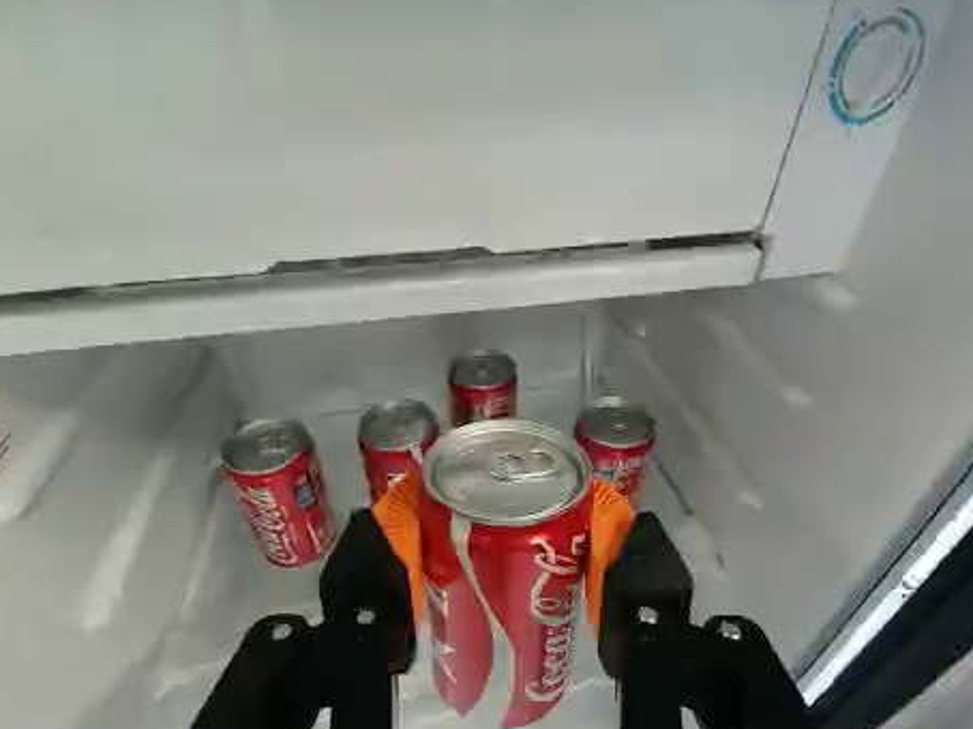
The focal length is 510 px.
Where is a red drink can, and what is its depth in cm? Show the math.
Pixel: (483, 378)
Opposite edges: (451, 388), (515, 388)
Size in the image = 515 - 451 = 64 px
Real size ≈ 5.1 cm
Distance from the camera = focal length · real size / size in the image = 510 · 5.1 / 64 = 40.6 cm
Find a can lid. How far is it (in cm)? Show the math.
Pixel: (498, 470)
Opposite edges: (425, 471), (588, 471)
Size in the image = 588 - 425 = 163 px
Real size ≈ 5.1 cm
Distance from the camera = focal length · real size / size in the image = 510 · 5.1 / 163 = 16.0 cm
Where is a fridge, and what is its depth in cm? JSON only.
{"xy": [787, 159], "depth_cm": 20.8}
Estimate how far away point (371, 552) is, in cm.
13.4
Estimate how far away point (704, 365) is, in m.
0.376
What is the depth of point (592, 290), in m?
0.230
